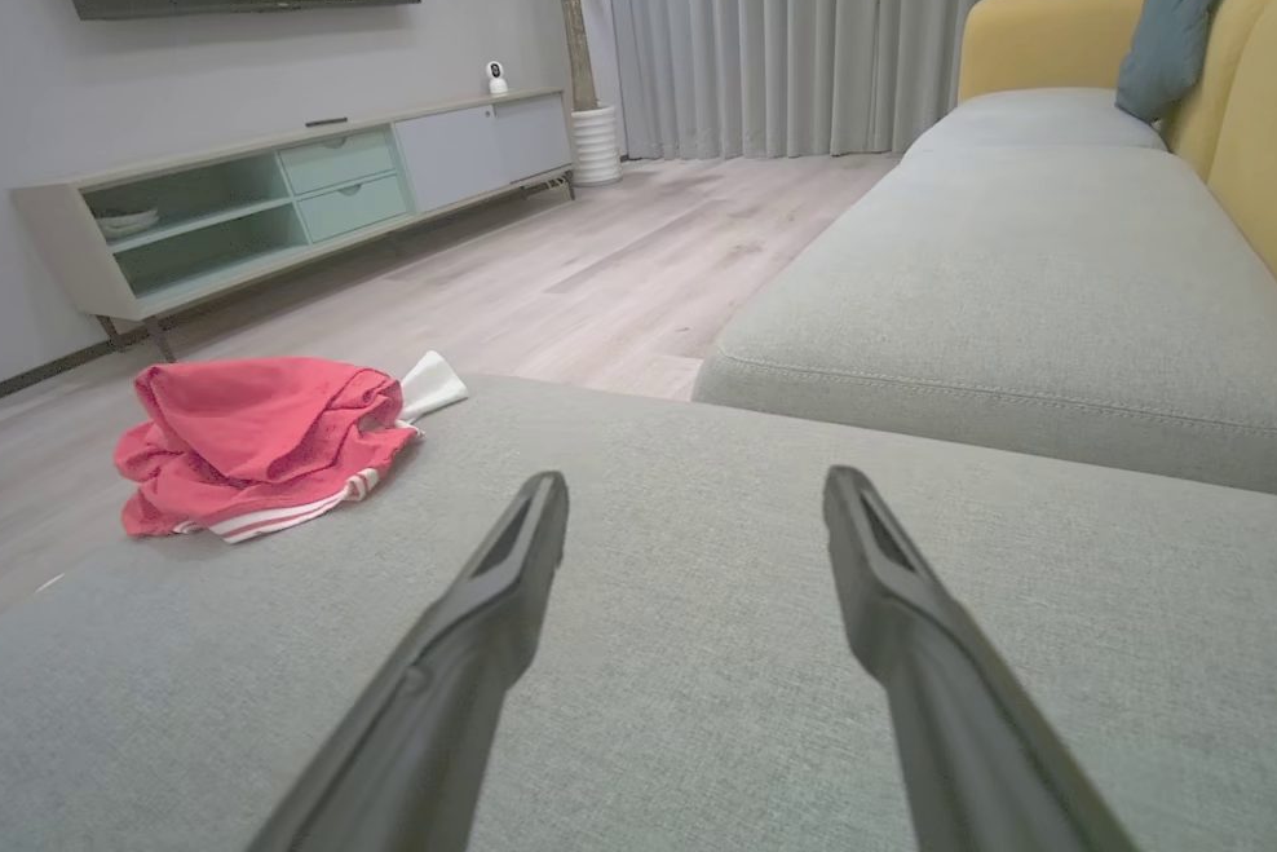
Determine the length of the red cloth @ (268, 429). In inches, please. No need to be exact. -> 8 inches
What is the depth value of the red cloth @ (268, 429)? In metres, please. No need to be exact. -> 0.44 metres
